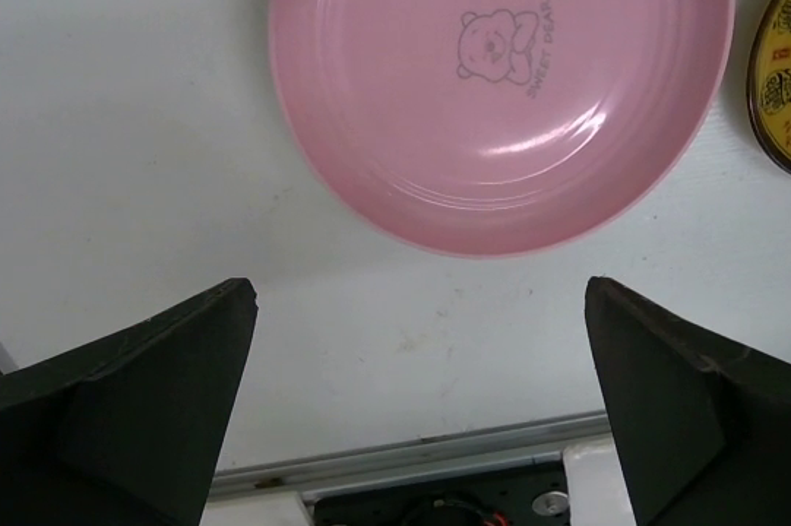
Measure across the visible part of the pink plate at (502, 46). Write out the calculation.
Physical size ≈ 19.8 cm
Edge pixels: (272, 62), (724, 62)
Size in the image = 724 - 272 = 452 px
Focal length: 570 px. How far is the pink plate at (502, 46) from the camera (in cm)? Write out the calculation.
Distance = focal length * physical size / size in the image = 570 * 19.8 / 452 = 25.0 cm
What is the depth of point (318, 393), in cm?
38.5
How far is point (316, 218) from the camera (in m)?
0.317
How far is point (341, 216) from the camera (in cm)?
31.7
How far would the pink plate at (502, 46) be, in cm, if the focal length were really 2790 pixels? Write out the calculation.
Distance = focal length * physical size / size in the image = 2790 * 19.8 / 452 = 122.2 cm
